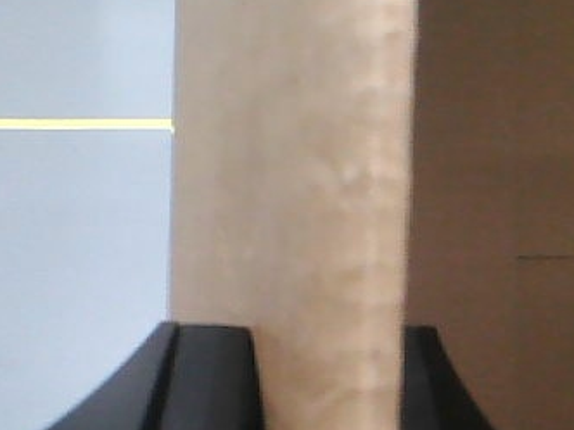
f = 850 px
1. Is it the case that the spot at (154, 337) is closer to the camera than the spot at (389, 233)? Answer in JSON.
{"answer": false}
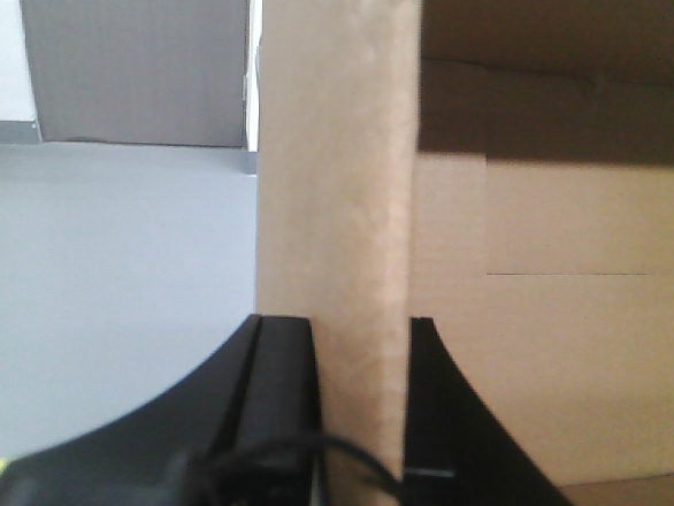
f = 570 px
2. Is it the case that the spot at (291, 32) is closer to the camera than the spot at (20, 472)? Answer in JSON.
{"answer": false}
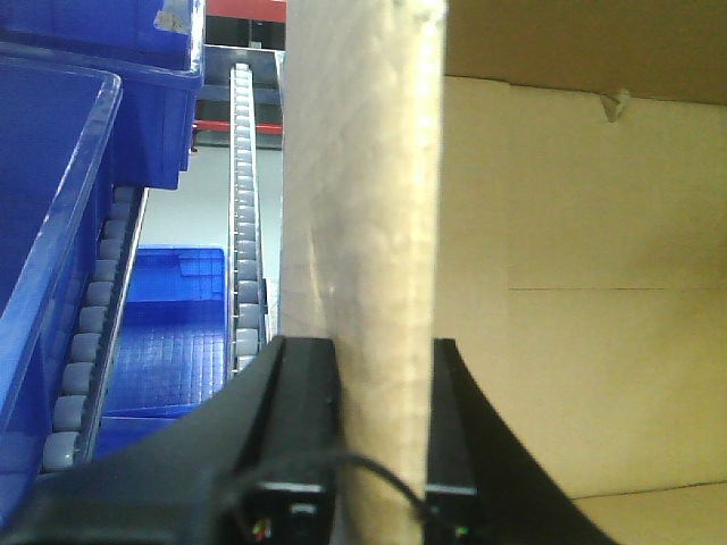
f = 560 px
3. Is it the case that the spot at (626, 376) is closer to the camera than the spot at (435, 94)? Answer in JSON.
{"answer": false}
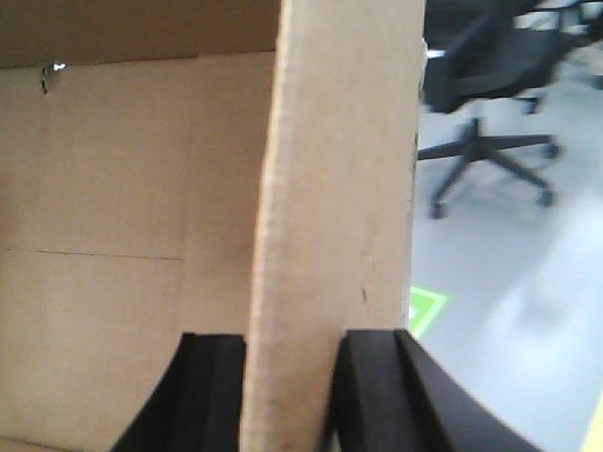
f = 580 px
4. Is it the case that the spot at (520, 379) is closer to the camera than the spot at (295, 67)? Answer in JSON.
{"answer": false}
